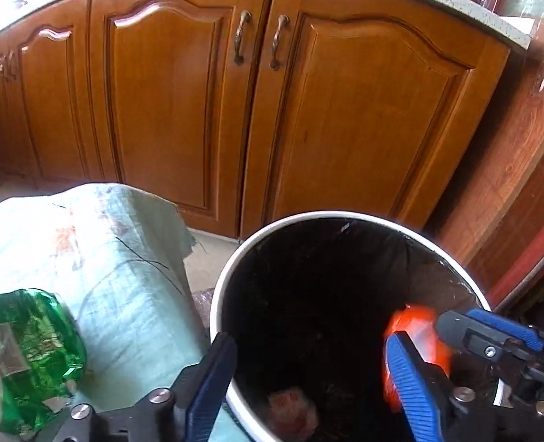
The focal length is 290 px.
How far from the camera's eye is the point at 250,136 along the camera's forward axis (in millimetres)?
607

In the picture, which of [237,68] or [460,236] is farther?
[460,236]

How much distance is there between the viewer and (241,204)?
0.727 metres

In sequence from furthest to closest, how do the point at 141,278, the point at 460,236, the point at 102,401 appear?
the point at 460,236 → the point at 141,278 → the point at 102,401

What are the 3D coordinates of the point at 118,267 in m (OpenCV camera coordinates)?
(-0.115, 0.030, 0.200)

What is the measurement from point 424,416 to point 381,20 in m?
0.548

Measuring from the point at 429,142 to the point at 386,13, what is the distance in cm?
27.1

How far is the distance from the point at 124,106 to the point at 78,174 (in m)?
0.321

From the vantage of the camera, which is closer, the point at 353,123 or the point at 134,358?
the point at 134,358

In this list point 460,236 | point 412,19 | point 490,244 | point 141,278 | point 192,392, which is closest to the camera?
point 192,392

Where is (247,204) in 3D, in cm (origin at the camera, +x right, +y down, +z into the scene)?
(-6.0, -4.0, 72.2)

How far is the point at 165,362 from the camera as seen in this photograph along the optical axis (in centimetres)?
15.6

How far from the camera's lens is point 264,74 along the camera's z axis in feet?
1.692

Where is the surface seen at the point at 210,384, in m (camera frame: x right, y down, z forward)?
(-0.020, 0.047, 0.078)

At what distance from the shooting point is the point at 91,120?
0.650m

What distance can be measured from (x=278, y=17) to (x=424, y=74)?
278 millimetres

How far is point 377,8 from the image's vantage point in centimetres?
39.1

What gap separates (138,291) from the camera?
190mm

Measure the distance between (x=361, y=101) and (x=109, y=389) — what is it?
0.558 m

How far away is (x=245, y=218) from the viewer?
0.749 meters

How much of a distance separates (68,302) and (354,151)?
549 millimetres

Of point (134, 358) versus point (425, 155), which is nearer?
point (134, 358)

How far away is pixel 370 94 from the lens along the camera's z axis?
1.636 ft
